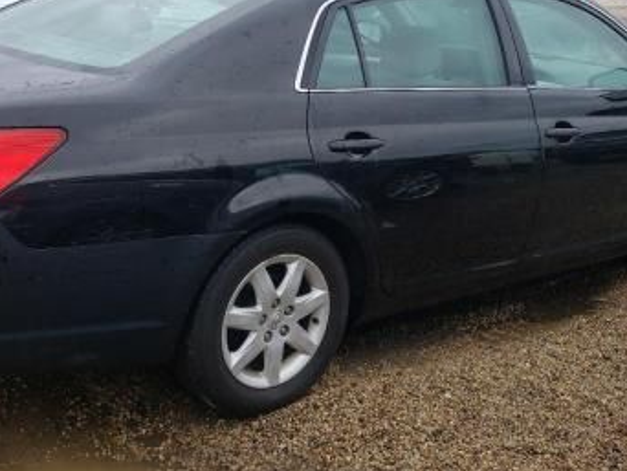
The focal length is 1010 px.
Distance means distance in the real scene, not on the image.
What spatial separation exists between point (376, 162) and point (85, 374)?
1.33 meters

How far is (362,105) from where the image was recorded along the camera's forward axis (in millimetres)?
3527

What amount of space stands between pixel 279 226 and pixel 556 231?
1511 mm

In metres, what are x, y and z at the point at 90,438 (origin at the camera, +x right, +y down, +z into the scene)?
(-0.73, 0.66, 3.32)

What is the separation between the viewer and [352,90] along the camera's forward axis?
3.53m

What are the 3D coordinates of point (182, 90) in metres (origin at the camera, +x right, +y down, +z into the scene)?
(-0.41, -0.45, 3.10)

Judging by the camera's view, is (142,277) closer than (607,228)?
Yes

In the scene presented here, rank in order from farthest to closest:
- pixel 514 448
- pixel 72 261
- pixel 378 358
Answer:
pixel 378 358 > pixel 514 448 > pixel 72 261

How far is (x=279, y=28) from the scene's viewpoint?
338 centimetres

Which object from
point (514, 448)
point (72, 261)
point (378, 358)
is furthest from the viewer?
point (378, 358)

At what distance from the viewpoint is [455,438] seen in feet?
11.3

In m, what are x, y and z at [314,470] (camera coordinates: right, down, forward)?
(0.00, 0.73, 3.21)

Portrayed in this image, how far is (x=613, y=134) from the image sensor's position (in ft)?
14.6

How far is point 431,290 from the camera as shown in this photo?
12.9ft

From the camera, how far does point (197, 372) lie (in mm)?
3238

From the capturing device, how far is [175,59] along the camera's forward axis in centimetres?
316

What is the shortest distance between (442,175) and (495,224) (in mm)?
409

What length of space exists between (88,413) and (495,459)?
4.48ft

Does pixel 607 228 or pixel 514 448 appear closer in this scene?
pixel 514 448

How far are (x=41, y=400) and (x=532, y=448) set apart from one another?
5.51 ft

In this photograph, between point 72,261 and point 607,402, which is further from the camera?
point 607,402

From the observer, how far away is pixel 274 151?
10.6 ft

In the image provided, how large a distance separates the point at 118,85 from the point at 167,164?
29cm
